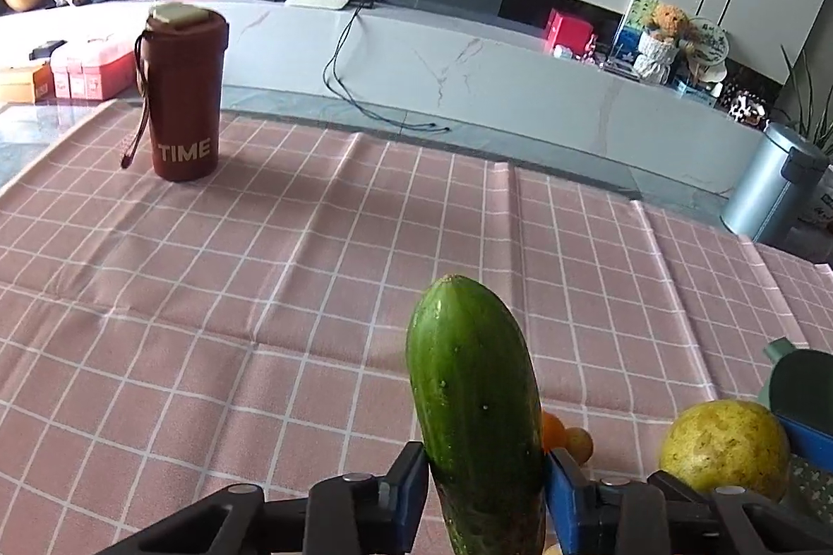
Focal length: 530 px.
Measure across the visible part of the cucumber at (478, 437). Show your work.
True span ≈ 2.9 cm
Endpoints: (426, 448), (542, 424)
Span in the image = √((542 - 426)² + (448 - 424)²) = 118 px
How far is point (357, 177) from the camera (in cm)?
49.6
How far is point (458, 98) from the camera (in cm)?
159.2
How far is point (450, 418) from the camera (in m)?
0.12
